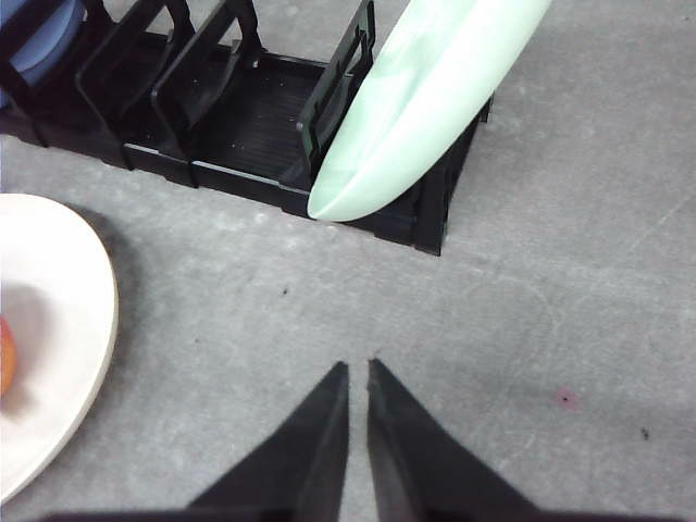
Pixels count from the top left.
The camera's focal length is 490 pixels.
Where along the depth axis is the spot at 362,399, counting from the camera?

252mm

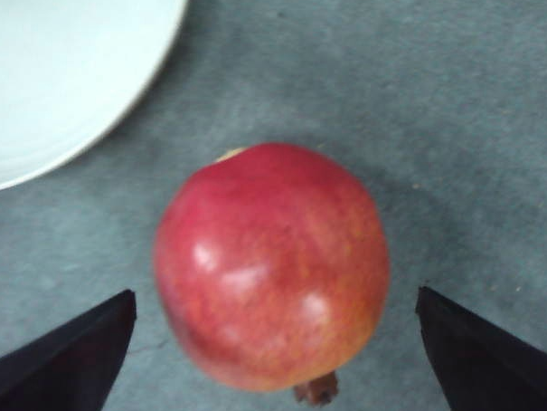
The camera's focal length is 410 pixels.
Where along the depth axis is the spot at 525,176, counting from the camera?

172mm

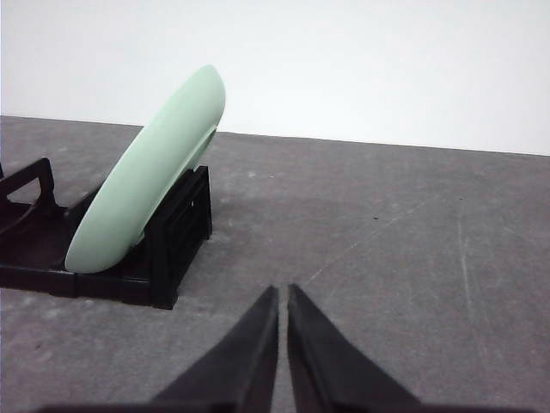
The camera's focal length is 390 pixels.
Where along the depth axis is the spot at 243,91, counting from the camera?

702mm

